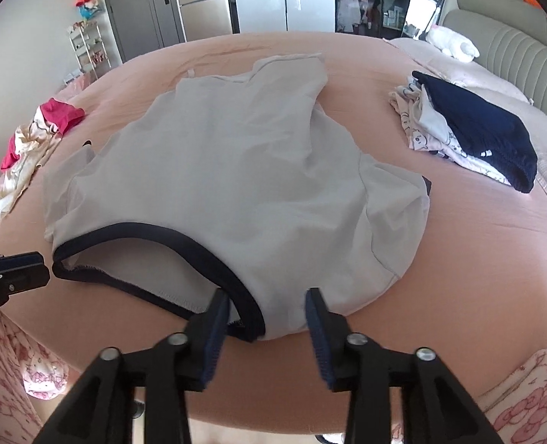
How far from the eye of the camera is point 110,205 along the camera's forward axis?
6.69 inches

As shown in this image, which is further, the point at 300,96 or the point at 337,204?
the point at 300,96

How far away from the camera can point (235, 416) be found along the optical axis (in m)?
0.107

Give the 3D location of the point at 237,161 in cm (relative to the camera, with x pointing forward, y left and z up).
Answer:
(19.6, 3.0, 5.2)

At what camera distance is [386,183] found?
178mm

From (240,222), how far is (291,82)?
0.851ft

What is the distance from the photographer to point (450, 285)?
0.469 ft

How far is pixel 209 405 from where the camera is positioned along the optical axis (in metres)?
0.112

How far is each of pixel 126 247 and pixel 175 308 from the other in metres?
0.059

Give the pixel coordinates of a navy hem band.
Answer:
(208, 257)

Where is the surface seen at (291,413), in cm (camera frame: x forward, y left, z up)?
(10.8, -1.2, -11.5)

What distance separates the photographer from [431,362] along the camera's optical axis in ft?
0.180

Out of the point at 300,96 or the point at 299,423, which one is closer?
the point at 299,423

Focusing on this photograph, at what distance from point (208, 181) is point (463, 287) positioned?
0.748ft

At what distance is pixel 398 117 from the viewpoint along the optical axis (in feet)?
0.931

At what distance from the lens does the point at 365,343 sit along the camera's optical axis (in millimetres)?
69

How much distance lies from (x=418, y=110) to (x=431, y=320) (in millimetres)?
246

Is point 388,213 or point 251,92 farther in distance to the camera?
point 251,92

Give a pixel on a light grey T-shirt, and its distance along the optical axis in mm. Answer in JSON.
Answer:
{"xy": [230, 180], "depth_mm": 184}
